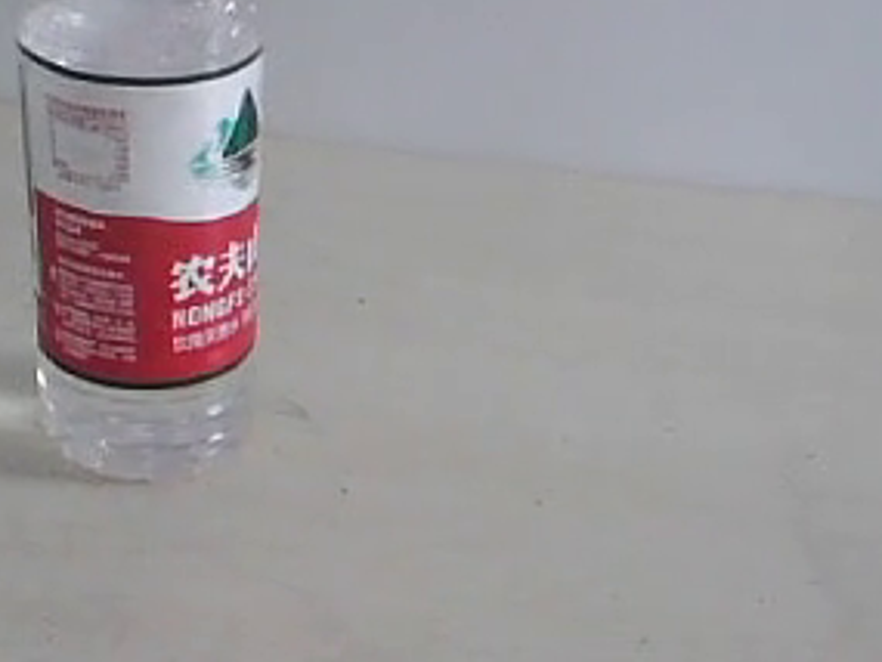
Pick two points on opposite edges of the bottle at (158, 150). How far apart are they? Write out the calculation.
Real span ≈ 6.1 cm
Endpoints: (26, 150), (258, 150)
Span in the image = 258 - 26 = 232 px
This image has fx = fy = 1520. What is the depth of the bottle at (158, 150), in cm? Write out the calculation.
Distance from the camera = focal length × real span / span in the image = 1520 × 6.1 / 232 = 40.0 cm
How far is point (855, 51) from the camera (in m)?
0.631
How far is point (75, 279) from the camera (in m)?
0.423
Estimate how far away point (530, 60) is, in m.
0.644
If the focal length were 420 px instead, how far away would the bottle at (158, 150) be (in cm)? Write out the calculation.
Distance from the camera = focal length × real span / span in the image = 420 × 6.1 / 232 = 11.0 cm
